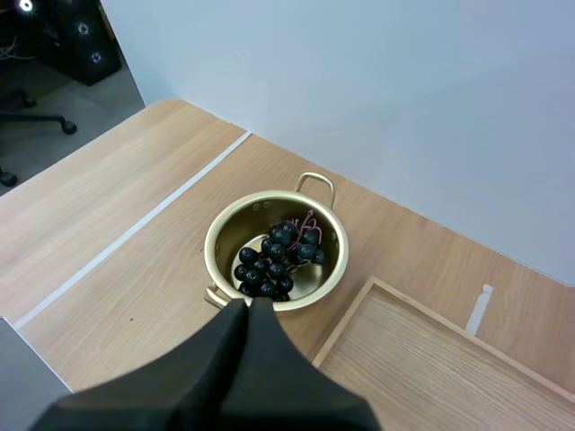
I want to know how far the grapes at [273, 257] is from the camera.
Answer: 403mm from the camera.
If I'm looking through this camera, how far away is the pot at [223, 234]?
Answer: 426mm.
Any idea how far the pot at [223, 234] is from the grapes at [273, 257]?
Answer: Somewhere around 71mm.
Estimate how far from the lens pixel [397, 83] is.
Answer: Estimated at 400mm.
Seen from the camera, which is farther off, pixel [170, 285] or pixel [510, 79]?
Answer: Pixel [170, 285] lies farther out.
